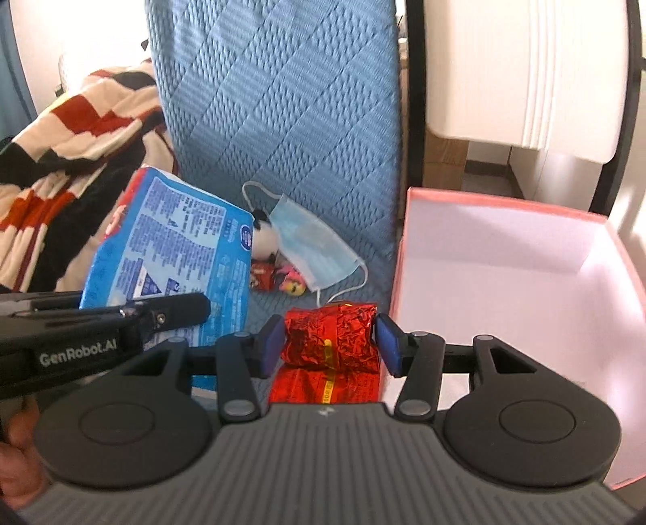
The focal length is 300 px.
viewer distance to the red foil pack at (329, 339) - 13.1 cm.
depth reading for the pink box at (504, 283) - 37.6 cm.
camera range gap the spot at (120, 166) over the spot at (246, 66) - 7.3 cm.
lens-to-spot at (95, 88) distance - 50.1 cm.
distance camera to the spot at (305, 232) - 46.8 cm.
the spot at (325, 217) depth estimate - 46.2 cm.
